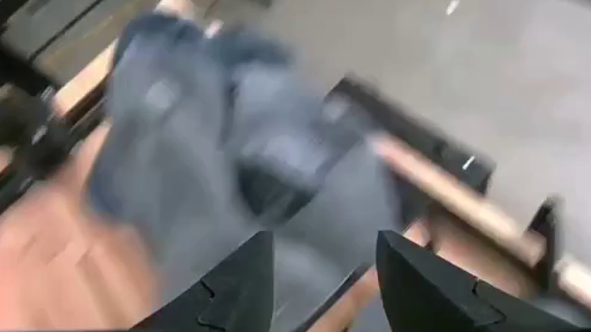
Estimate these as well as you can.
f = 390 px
distance camera pixel (572, 239)
Measure in m. Just the number.
1.15
depth of pixel (538, 31)
Measure in m. Just the number.
1.56
please estimate depth for pixel (557, 193)
Measure in m. Just the number.
1.23
Estimate depth: pixel (569, 48). Measure in m. Just the number.
1.48
